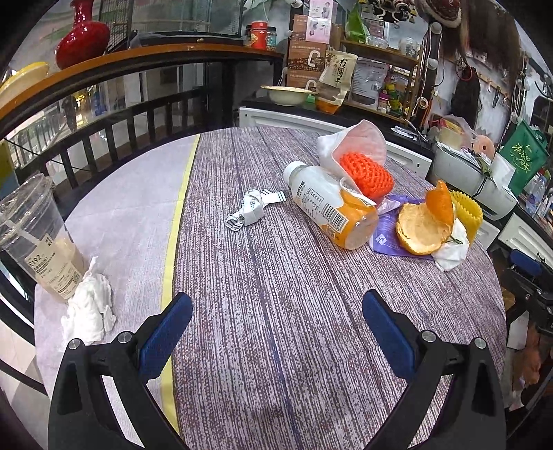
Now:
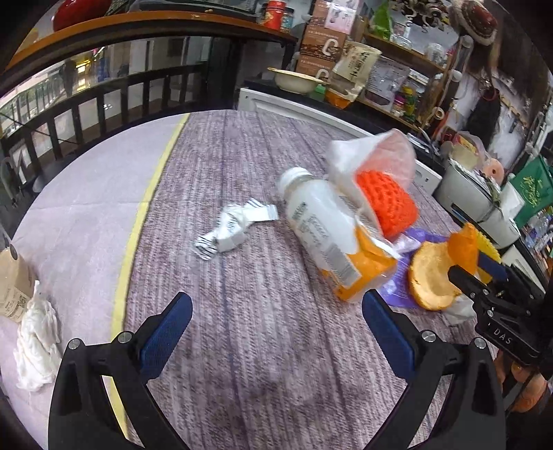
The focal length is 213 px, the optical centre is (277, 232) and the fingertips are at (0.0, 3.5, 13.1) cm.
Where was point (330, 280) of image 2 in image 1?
[329, 231]
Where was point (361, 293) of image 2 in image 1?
[353, 238]
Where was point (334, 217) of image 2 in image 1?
[324, 186]
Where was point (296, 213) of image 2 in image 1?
[298, 190]
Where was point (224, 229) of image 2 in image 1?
[248, 206]
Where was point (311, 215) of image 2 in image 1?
[309, 188]
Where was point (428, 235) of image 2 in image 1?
[410, 199]
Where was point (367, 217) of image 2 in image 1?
[348, 183]
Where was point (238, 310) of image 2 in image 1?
[264, 261]
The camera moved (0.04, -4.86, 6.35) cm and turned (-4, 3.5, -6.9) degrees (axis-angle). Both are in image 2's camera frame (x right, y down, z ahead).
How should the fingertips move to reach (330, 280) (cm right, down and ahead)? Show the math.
Match in image 1: (329, 231)
Lens distortion: small
With the camera's turn undone = (329, 231) rotated by (4, -3.5, 6.9) degrees = (316, 222)
Parallax in y = 222 − 280 = -58 px
Pixels from centre = 222 − 232 = -10 px
Depth = (focal length × move down − pixels from centre × move ahead) ÷ parallax = (213 × (-4.86) − (-10) × 6.35) ÷ (-58) = (-1035.18 − (-63.5)) ÷ (-58) = -971.68 ÷ (-58) = 16.8 cm
Right of the camera ≈ 4.4 cm
Down from the camera ≈ 3.9 cm
From the fingertips = (right, down, depth) − fingertips = (4.4, 3.9, 16.8) − (0.0, 3.5, 13.1) = (4.4, 0.4, 3.7) cm
If I closed now, would that point be between the fingertips? no
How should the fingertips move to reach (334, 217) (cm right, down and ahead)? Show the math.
Match in image 1: (324, 186)
Lens distortion: small
With the camera's turn undone = (324, 186) rotated by (4, -3.5, 6.9) degrees = (317, 176)
Parallax in y = 176 − 217 = -41 px
Pixels from centre = 176 − 232 = -56 px
Depth = (focal length × move down − pixels from centre × move ahead) ÷ parallax = (213 × (-4.86) − (-56) × 6.35) ÷ (-41) = (-1035.18 − (-355.6)) ÷ (-41) = -679.58 ÷ (-41) = 16.6 cm
Right of the camera = (x − centre x) × depth ÷ focal length = (334 − 277) × 16.6 ÷ 213 = 4.4 cm
Down from the camera = (y − centre y) × depth ÷ focal length = (217 − 232) × 16.6 ÷ 213 = -1.2 cm
From the fingertips = (right, down, depth) − fingertips = (4.4, -1.2, 16.6) − (0.0, 3.5, 13.1) = (4.4, -4.7, 3.5) cm
If I closed now, would that point be between the fingertips? no
